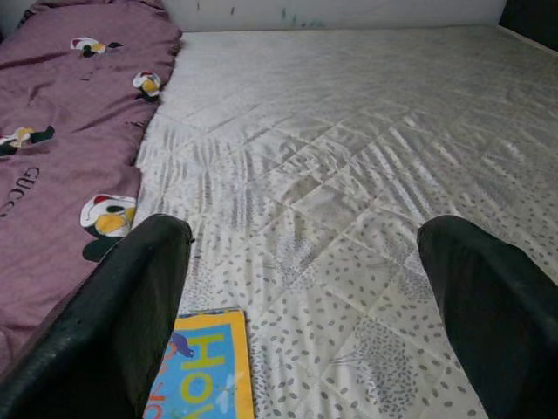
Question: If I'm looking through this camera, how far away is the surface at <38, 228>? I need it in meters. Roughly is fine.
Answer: Around 0.50m.

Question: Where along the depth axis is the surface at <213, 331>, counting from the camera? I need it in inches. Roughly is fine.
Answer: Around 16in.

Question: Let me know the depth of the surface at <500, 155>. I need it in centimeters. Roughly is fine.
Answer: Around 70cm.

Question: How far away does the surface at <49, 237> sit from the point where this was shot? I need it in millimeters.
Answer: Around 490mm.

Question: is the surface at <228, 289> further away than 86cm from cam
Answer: No.

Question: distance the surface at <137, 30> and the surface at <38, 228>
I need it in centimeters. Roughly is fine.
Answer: Around 80cm.

